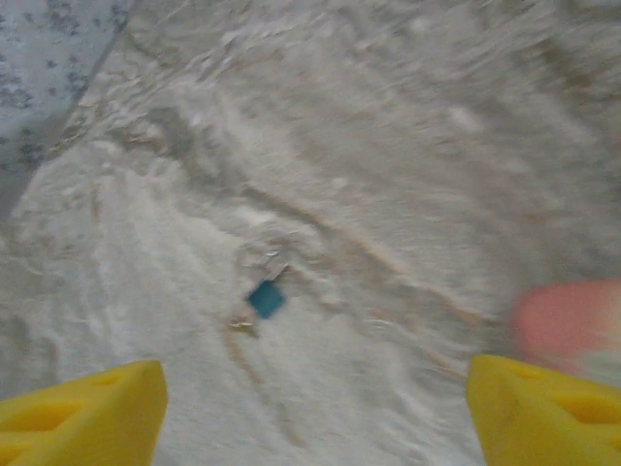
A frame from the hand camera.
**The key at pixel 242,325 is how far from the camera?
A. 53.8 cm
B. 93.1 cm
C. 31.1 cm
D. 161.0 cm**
C.

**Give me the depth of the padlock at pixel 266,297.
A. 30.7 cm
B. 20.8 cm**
A.

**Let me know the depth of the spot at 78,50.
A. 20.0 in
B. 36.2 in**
A.

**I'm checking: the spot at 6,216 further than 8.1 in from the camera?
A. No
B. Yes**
B.

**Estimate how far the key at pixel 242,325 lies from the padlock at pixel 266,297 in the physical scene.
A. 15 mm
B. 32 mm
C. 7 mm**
B.

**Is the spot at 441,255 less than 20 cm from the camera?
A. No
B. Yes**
A.

